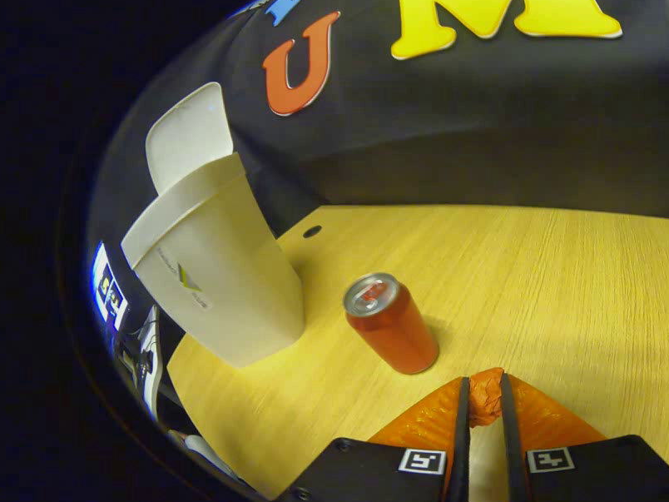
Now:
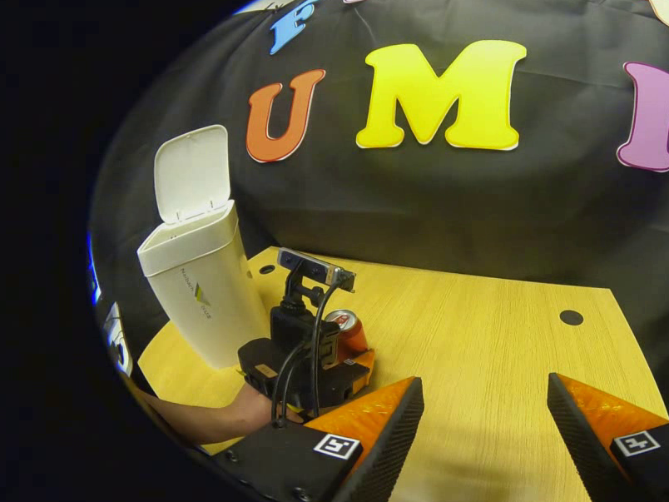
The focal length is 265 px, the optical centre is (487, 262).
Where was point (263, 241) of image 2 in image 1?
[311, 202]
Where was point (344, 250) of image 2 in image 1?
[400, 194]
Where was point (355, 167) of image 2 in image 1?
[397, 85]
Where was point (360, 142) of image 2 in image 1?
[398, 54]
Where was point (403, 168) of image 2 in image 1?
[462, 72]
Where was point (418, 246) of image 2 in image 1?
[502, 174]
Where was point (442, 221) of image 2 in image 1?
[532, 135]
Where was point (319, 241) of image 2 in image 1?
[368, 189]
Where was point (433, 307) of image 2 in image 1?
[531, 259]
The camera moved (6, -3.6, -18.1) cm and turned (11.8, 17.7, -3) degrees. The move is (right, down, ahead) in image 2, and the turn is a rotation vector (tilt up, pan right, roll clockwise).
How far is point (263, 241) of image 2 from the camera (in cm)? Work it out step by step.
Same point in image 1: (311, 202)
Lens distortion: too large to triangulate
Depth by eye ≈ 63.8 cm
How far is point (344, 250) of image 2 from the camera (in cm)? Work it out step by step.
Same point in image 1: (400, 194)
Lens distortion: too large to triangulate
Depth by eye ≈ 66.1 cm
